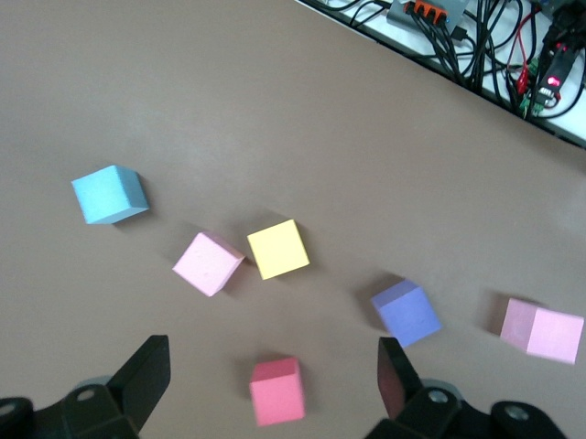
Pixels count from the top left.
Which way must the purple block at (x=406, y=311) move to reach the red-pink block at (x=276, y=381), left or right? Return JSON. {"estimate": "left"}
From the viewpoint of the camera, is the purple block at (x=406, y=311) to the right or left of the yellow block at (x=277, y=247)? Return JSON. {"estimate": "right"}
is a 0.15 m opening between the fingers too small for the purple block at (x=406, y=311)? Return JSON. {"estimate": false}
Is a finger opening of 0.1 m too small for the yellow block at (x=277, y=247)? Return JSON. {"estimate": false}
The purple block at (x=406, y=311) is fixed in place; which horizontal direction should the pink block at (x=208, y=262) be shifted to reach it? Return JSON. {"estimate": "right"}
